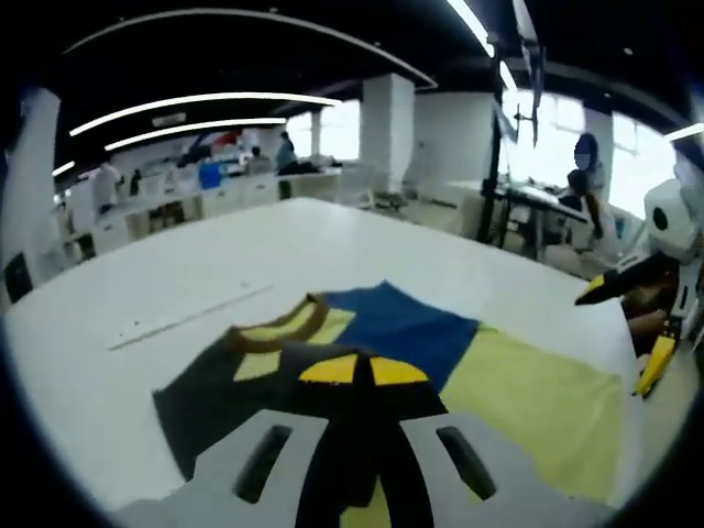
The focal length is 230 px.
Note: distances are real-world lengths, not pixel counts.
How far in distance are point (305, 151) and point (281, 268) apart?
5.948m

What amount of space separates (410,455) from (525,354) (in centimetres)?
24.5

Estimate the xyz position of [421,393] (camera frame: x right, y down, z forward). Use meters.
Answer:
(0.022, 0.048, 0.072)

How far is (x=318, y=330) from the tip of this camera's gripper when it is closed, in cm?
13.9

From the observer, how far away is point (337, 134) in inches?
190.44

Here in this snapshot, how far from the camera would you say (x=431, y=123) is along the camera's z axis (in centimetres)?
401.1

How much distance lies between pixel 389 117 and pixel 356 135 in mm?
1138

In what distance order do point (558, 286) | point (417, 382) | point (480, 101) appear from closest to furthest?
point (417, 382) → point (558, 286) → point (480, 101)

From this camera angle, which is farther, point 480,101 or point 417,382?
point 480,101

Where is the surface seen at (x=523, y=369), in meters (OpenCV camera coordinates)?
(0.173, 0.117, 0.185)

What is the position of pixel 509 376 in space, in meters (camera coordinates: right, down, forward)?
(0.152, 0.120, 0.181)

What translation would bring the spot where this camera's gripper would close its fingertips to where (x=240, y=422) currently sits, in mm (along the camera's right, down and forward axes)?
(-95, 82, 12)

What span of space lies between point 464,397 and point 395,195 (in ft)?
11.117

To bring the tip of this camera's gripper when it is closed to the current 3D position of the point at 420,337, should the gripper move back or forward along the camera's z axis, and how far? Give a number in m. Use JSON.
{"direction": "forward", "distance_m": 0.115}

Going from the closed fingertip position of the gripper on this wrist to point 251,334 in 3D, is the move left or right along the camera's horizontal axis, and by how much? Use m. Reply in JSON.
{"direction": "left", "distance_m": 0.120}

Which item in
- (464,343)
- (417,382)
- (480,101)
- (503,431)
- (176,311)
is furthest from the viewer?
(480,101)

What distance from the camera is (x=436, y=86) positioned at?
365.1 centimetres

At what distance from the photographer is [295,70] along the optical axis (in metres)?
3.198

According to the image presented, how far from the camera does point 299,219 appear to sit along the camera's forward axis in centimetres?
68.9

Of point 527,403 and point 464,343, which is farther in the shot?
point 464,343

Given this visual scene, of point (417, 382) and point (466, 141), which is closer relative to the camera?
point (417, 382)

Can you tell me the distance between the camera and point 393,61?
272.0cm

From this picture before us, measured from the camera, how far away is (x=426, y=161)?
169.77 inches

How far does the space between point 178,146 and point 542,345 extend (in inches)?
266.01

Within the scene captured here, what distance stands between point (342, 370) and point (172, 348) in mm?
251

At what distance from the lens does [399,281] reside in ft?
1.194

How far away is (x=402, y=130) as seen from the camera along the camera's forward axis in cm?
379.2
